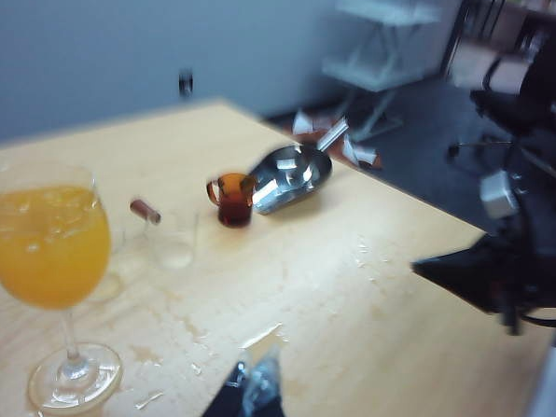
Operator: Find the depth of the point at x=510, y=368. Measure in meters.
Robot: 0.450
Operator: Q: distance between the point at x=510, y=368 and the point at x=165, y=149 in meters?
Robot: 0.627
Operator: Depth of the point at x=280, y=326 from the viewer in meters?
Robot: 0.463
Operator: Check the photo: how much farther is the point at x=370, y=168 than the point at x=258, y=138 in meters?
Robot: 1.529
